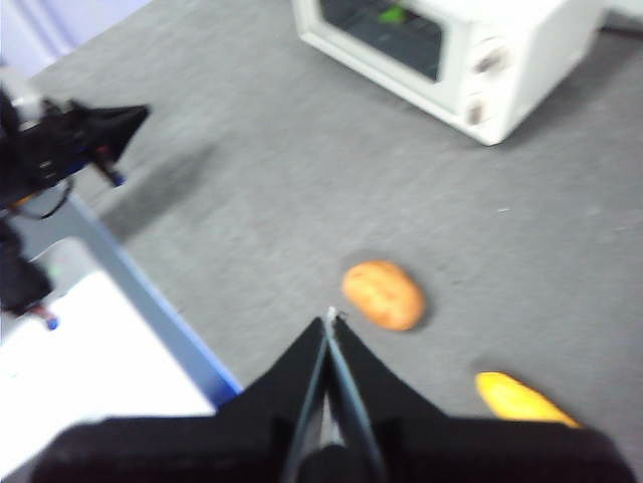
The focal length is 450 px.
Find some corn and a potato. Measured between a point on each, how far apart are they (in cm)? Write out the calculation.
Corn: pixel (521, 400), depth ≈ 42.5 cm
Potato: pixel (382, 295), depth ≈ 47.0 cm
Gap in the image plane ≈ 15.5 cm
Depth gap = 47.0 - 42.5 = 4.5 cm
Total distance = √(gap in the image plane² + depth gap²) = √(15.5² + 4.5²) = 16.1 cm
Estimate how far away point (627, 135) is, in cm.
60.1
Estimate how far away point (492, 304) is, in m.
0.51
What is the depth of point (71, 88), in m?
0.76
